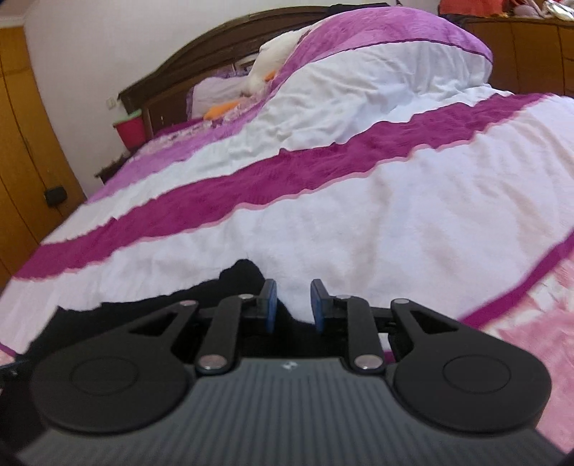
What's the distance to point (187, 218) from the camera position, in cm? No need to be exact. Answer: 37 cm.
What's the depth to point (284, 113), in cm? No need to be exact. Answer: 53 cm.
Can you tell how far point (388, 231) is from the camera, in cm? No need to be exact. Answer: Somewhere near 20 cm.
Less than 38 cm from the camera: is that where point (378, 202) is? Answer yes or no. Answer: yes
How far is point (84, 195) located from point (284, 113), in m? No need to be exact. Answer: Roughly 2.57 m in a straight line.
